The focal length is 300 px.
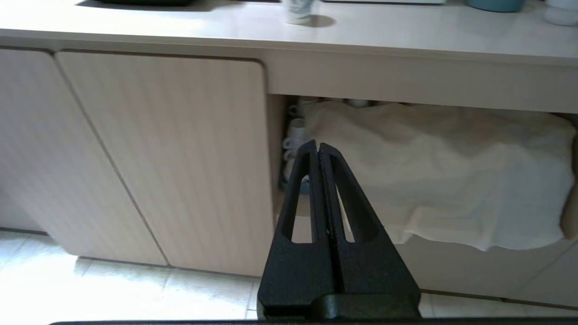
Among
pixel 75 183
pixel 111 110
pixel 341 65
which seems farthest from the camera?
pixel 75 183

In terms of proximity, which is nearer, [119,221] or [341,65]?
[341,65]

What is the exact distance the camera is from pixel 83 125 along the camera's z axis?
68.4 cm

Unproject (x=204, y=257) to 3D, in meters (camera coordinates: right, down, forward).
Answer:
(-0.292, 0.326, 1.043)

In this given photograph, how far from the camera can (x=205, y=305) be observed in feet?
3.468

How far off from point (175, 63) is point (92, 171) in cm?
44.2

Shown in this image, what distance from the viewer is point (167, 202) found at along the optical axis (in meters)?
0.845

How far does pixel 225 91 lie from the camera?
581 mm

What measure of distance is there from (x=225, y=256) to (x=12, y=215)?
2.995 feet

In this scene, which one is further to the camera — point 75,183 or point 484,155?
point 75,183

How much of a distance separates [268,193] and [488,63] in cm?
52.8

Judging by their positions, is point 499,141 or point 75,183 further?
point 75,183

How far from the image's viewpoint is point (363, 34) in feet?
1.745

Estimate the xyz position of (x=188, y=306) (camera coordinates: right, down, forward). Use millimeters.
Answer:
(-352, 505, 1056)

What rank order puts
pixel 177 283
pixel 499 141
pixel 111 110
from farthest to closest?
pixel 177 283 → pixel 499 141 → pixel 111 110

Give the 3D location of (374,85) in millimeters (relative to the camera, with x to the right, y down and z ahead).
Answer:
(154, -140, 545)

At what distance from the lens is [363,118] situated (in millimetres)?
848

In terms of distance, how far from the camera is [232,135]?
65.4 cm

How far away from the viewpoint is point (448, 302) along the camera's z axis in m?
1.058

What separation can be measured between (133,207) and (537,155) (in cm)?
109.7

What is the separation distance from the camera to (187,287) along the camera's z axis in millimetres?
1102

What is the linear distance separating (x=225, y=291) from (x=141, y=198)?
473 millimetres

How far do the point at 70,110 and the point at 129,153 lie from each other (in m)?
0.148
